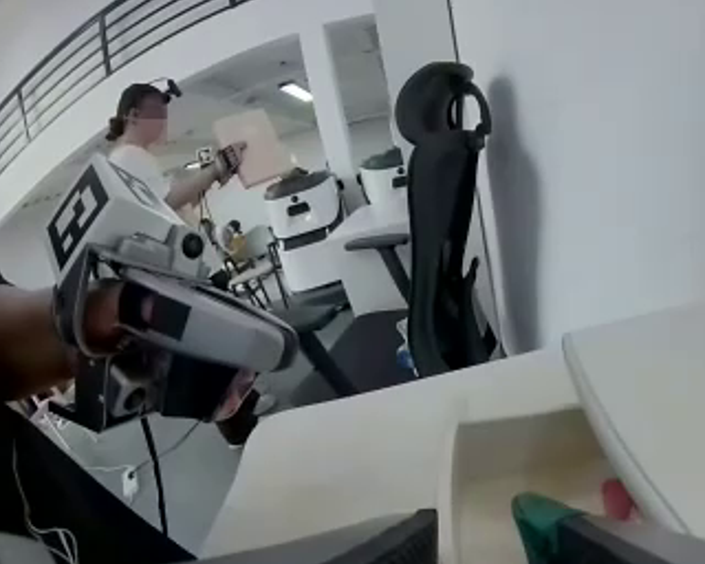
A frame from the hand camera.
Question: Between pixel (648, 214) and pixel (538, 320), which is at greater depth?
Answer: Comparing how far pixel (648, 214) and pixel (538, 320) are from the camera, the farther is pixel (538, 320).

Question: Between pixel (241, 353) and pixel (428, 245), which is at greater depth?
Answer: Comparing how far pixel (241, 353) and pixel (428, 245) are from the camera, the farther is pixel (428, 245).

Question: Between pixel (382, 294) and pixel (228, 521), which is at greater depth?
Answer: Comparing how far pixel (382, 294) and pixel (228, 521) are from the camera, the farther is pixel (382, 294).

Question: Estimate how far from the lens pixel (307, 76) is. (in mm)
Answer: Pixel (307, 76) lies at roughly 3152 millimeters from the camera.

Question: Can you measure pixel (307, 76) to pixel (538, 320) in mm?
Answer: Measured in 3D, the distance from pixel (307, 76) to pixel (538, 320) is 3284 millimeters.

